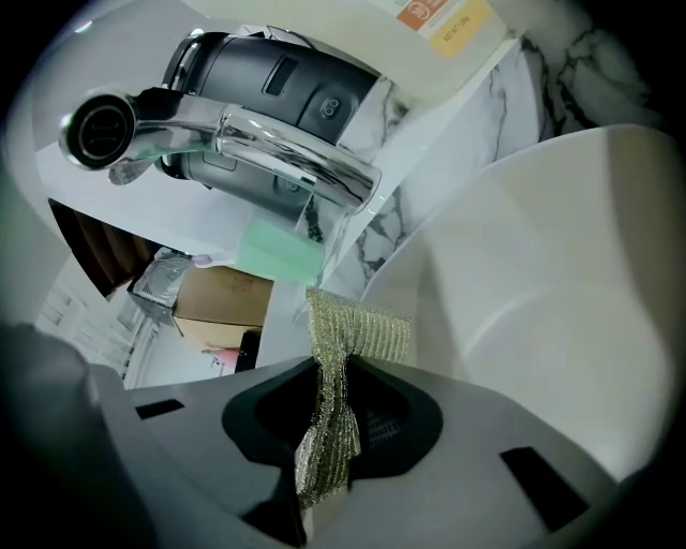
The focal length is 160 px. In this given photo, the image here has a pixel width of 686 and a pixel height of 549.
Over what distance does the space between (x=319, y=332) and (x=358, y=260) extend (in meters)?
0.074

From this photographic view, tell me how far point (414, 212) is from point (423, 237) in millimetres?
20

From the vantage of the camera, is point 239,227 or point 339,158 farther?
point 239,227

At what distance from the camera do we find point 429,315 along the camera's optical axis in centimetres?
12.9

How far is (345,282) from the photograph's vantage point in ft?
0.550

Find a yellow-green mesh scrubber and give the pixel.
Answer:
[340,354]

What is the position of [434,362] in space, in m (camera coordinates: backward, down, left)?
(-0.124, 0.079, -0.084)

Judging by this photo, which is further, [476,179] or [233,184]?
[233,184]

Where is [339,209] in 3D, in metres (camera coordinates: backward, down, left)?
(-0.183, -0.077, 0.002)

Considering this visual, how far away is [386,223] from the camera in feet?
0.390

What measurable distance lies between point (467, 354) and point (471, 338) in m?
0.015

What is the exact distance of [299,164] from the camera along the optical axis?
111 millimetres

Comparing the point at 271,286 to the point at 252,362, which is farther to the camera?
the point at 271,286

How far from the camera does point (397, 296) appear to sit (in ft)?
0.422

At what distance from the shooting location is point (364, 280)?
164 millimetres

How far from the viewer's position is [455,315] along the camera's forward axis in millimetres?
124

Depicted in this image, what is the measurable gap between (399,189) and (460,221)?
0.169ft

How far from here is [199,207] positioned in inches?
21.69
